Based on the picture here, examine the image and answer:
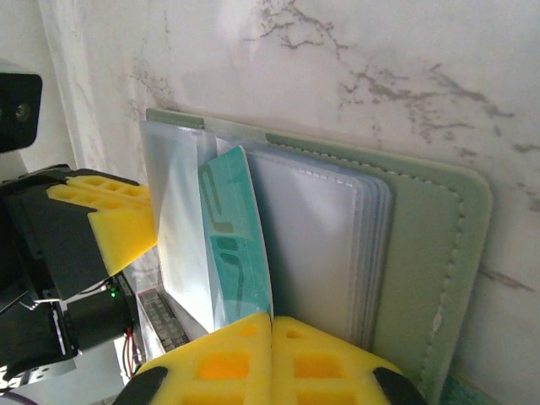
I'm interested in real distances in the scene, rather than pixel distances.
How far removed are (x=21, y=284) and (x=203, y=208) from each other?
0.134 meters

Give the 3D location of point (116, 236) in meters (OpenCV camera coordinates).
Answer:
(-0.076, 0.016, 0.165)

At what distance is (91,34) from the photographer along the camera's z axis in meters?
0.251

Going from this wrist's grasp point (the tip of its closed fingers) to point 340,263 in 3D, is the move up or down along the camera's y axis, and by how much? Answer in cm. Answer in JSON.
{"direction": "up", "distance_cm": 2.2}

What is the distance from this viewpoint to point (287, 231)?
91 millimetres

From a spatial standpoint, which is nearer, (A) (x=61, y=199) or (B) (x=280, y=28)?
(B) (x=280, y=28)

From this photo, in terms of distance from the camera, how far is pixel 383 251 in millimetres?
71

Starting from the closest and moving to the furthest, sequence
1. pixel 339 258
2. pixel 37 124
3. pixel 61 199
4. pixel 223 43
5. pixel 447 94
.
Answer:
pixel 447 94, pixel 339 258, pixel 223 43, pixel 61 199, pixel 37 124

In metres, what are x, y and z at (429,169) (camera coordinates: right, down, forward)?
(0.029, -0.007, 0.061)

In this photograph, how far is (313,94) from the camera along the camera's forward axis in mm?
80

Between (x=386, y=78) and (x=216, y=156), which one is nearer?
(x=386, y=78)

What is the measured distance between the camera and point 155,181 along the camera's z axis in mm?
158

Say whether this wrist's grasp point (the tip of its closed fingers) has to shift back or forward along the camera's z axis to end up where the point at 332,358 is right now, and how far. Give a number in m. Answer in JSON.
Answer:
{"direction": "back", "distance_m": 0.023}

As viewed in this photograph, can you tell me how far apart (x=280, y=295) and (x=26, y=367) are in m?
0.354

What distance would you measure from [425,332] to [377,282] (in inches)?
0.54

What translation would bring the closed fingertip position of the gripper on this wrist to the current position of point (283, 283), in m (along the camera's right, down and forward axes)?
(0.004, -0.013, 0.005)

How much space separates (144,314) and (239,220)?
18.5 centimetres

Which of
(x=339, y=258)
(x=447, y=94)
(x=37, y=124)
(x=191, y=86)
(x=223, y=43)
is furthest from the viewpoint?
(x=37, y=124)

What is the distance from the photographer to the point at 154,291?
264 millimetres

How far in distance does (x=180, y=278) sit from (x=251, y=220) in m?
0.078

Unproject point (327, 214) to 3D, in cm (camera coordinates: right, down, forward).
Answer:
(1.4, 0.2, 7.8)

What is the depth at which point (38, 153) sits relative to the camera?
1.822 ft

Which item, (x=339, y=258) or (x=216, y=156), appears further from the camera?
(x=216, y=156)

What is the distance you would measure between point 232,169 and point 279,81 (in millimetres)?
29

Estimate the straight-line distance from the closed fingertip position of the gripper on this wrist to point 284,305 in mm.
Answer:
10

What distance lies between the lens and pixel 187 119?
0.458 ft

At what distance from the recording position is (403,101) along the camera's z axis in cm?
6.1
